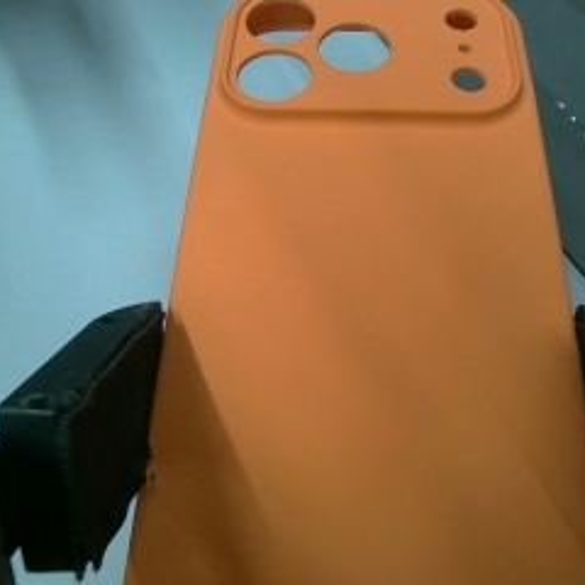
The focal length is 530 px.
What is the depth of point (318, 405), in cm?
7.7
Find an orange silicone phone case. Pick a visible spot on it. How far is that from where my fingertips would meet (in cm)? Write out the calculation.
Where the fingertips would meet: pixel (353, 323), depth ≈ 11.2 cm
Orange silicone phone case: pixel (371, 432), depth ≈ 7.4 cm
Ahead = object depth - fingertip depth = 7.4 - 11.2 = -3.8 cm
Right of the fingertips ≈ 0.0 cm
Down from the fingertips ≈ 1.3 cm
Total distance = √(ahead² + right² + down²) = √((-3.8)² + 0.0² + 1.3²) = 4.0 cm
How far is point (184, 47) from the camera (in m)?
0.232
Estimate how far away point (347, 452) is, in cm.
7.4
